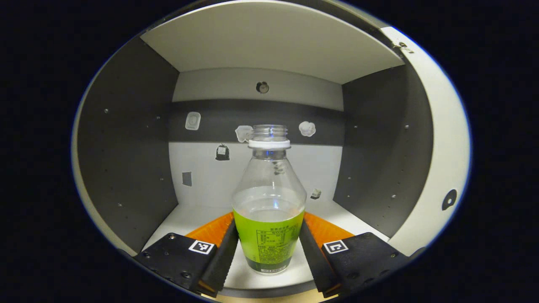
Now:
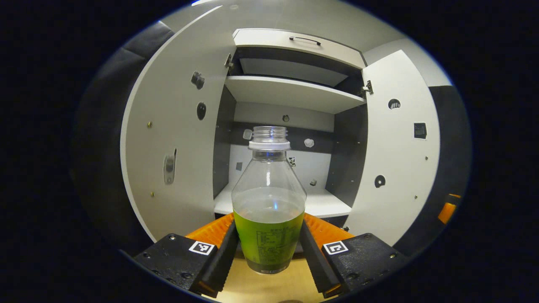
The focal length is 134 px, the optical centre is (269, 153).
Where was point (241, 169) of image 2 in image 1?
[191, 185]
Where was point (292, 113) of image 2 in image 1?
[273, 80]
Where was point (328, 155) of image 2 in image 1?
[338, 150]
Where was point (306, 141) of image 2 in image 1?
[303, 126]
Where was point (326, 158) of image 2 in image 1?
[335, 155]
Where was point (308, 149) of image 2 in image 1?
[307, 139]
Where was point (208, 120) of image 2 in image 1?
out of view
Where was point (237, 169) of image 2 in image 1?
[185, 183]
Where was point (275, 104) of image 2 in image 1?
[242, 65]
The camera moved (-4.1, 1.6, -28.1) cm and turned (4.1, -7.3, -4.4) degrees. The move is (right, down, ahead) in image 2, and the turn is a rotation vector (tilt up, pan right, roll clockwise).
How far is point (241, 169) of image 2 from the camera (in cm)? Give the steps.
Same point in image 1: (191, 185)
Lens distortion: too large to triangulate
Depth ≈ 59.6 cm
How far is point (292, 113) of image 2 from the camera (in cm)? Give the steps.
Same point in image 1: (273, 80)
Lens distortion: too large to triangulate
Depth ≈ 60.0 cm
